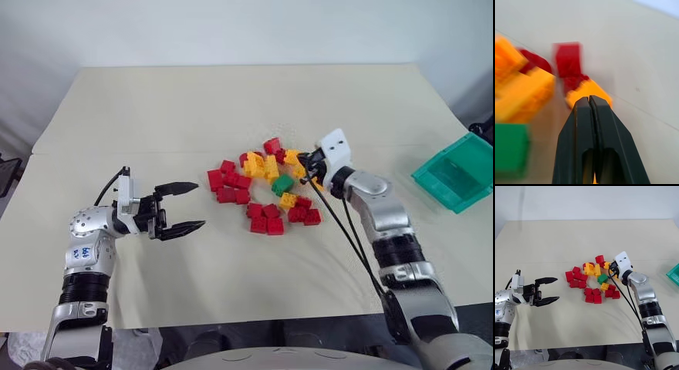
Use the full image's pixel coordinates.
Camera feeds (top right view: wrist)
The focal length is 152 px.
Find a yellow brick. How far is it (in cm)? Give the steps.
Location: (588, 91)
Opposite edges: (567, 94), (607, 93)
Size in pixels = √((607 − 567)² + (94 − 93)²) = 40 px
Physical size ≈ 3.5 cm
Depth = focal length × physical size / size in pixels = 152 × 3.5 / 40 = 13.3 cm
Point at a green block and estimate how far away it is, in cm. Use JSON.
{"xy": [495, 147], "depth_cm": 9.1}
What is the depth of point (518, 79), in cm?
12.9
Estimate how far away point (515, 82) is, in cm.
12.7
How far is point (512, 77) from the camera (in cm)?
12.9
